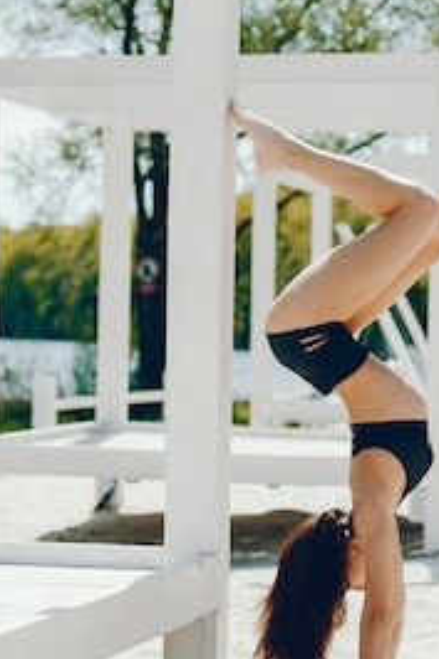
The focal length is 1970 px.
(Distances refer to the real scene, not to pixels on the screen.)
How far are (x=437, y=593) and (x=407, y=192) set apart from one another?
10.9 feet

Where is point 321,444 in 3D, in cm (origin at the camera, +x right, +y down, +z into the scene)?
(59, 66, 1138)

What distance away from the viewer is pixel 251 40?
25548 millimetres

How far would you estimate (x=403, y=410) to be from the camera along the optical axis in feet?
19.4

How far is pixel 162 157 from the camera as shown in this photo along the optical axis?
25145 millimetres

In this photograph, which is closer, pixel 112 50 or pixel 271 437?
pixel 271 437

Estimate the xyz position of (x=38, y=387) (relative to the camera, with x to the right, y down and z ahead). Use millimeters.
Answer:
(-1163, 372, 12725)

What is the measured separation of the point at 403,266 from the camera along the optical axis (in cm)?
569

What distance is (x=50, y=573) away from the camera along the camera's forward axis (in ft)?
19.4

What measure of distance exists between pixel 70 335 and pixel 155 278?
46.9ft

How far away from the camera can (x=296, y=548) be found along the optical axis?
19.1ft

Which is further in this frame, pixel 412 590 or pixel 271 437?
pixel 271 437

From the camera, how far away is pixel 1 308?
132 ft

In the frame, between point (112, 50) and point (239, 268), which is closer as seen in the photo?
point (112, 50)

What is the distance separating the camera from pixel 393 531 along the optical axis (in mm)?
5770

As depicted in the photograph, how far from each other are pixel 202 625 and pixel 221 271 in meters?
1.08

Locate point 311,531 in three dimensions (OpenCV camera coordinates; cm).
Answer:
(27, 59, 580)

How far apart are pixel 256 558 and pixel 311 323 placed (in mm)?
4727

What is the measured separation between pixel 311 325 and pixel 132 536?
6.16 meters

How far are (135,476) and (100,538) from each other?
1109 mm

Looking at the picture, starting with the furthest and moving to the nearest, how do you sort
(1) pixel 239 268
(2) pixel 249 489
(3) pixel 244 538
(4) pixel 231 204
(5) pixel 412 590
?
(1) pixel 239 268 > (2) pixel 249 489 > (3) pixel 244 538 > (5) pixel 412 590 > (4) pixel 231 204

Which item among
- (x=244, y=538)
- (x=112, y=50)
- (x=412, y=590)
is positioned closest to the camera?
(x=412, y=590)

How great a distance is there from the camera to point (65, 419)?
23152 millimetres
